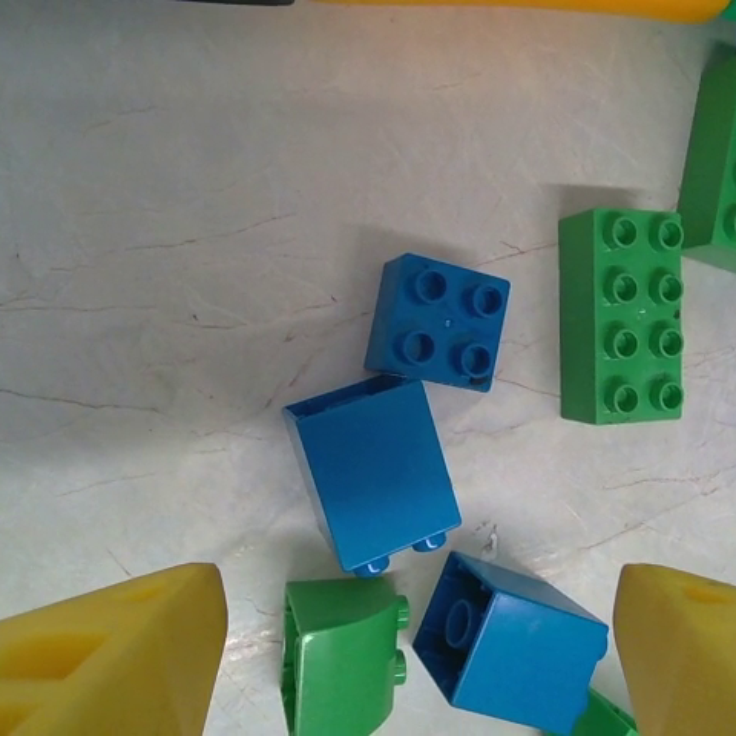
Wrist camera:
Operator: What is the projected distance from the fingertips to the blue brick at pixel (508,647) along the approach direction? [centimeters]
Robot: Around 4.0 centimeters forward.
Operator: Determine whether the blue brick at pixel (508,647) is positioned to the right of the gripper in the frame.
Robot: Yes
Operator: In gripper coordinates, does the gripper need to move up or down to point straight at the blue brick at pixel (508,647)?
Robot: It's down in the gripper's frame.
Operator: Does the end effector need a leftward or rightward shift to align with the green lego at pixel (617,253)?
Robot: Right for the green lego at pixel (617,253).
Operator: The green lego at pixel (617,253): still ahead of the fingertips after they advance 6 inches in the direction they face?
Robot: No
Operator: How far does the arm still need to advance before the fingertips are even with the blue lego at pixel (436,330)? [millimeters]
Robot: Around 80 millimeters forward.
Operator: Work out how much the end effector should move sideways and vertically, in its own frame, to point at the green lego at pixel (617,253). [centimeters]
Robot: It's 5.9 centimeters right and 2.5 centimeters up in the gripper's frame.
